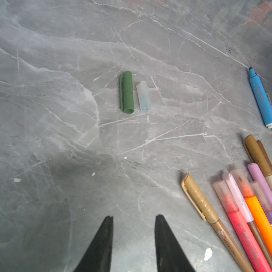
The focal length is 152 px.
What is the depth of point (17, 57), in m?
0.185
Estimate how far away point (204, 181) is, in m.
0.201
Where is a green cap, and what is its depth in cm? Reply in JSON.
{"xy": [126, 93], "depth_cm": 19.9}
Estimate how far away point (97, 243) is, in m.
0.077
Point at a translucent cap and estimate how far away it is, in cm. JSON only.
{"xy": [143, 95], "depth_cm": 20.9}
